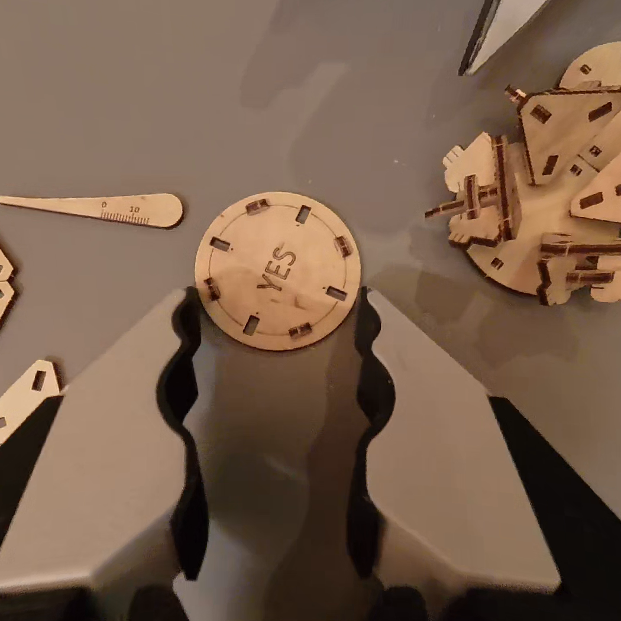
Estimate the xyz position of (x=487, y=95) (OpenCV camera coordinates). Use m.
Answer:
(0.062, -0.075, 0.178)

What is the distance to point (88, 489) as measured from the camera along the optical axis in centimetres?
7.1

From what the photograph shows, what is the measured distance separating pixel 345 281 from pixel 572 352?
0.076 metres

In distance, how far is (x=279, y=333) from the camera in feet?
0.485

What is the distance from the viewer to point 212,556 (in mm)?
132

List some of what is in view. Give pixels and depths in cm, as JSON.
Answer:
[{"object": "tapered wooden pointer", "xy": [111, 210], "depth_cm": 15.4}, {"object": "grey table", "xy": [86, 55], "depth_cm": 17.2}, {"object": "partly built wooden assembly", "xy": [578, 184], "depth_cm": 16.4}, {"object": "round wooden disc", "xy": [278, 271], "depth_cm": 15.4}]

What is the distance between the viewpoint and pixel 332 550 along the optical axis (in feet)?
0.443

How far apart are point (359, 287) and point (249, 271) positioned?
0.036 m

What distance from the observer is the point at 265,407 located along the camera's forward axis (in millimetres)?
145

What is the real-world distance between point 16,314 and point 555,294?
161 millimetres

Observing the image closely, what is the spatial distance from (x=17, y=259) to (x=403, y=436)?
0.445ft

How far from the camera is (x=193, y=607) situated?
0.128m

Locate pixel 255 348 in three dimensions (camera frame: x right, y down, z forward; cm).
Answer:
(-1.7, 1.3, 14.9)

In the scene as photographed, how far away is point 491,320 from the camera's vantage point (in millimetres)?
157

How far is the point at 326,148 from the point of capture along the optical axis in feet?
0.554
